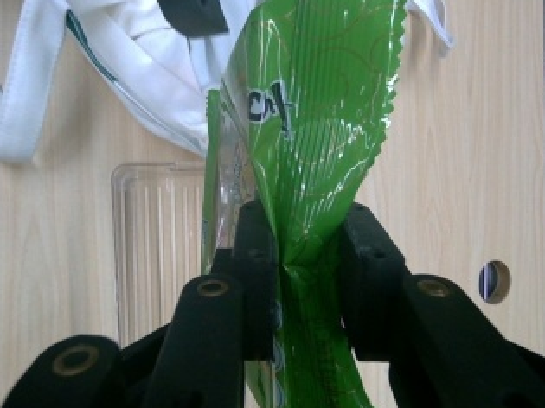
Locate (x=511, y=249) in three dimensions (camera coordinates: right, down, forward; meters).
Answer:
(0.272, 0.052, 0.428)

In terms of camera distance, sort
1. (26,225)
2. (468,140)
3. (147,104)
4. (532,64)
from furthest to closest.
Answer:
1. (532,64)
2. (468,140)
3. (26,225)
4. (147,104)

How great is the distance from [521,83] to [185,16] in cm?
44.9

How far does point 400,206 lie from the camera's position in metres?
0.380

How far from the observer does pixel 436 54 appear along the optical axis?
1.291ft

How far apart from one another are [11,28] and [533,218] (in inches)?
21.48

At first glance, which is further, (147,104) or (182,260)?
(182,260)

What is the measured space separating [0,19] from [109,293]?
0.718 ft

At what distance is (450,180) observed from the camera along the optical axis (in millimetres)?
400

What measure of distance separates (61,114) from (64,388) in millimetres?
286

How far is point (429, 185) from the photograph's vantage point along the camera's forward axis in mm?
391

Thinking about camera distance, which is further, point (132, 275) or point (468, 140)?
point (468, 140)

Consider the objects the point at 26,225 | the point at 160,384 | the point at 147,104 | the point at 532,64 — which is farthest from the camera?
the point at 532,64

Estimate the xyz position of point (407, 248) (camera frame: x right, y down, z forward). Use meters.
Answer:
(0.137, 0.045, 0.383)

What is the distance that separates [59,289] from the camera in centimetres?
28.3

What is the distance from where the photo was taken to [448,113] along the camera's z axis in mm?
399

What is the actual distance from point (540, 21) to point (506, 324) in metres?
0.354

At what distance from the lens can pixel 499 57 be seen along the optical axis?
1.380 feet

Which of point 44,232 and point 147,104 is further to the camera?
point 44,232

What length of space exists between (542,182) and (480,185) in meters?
0.097

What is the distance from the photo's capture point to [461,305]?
0.212 feet

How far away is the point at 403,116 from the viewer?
381 mm

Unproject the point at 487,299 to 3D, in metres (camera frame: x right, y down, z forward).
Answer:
(0.241, 0.108, 0.421)
